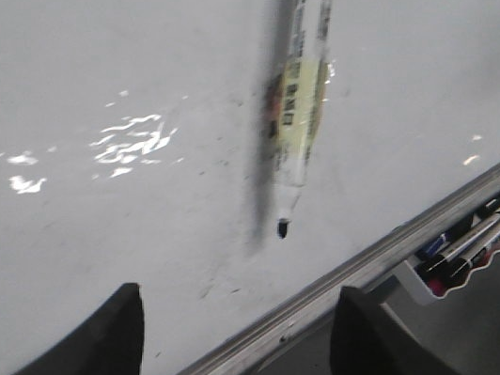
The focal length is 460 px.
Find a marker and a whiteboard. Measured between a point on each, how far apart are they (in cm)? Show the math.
Marker: at (304, 70), depth ≈ 21.0 cm
Whiteboard: at (154, 66), depth ≈ 19.7 cm
Difference across the image ≈ 6.6 cm
Depth difference = 21.0 − 19.7 = 1.3 cm
Total distance = √(difference across the image² + depth difference²) = √(6.6² + 1.3²) = 6.7 cm
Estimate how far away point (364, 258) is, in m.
0.275
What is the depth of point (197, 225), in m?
0.216
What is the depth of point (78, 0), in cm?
17.9
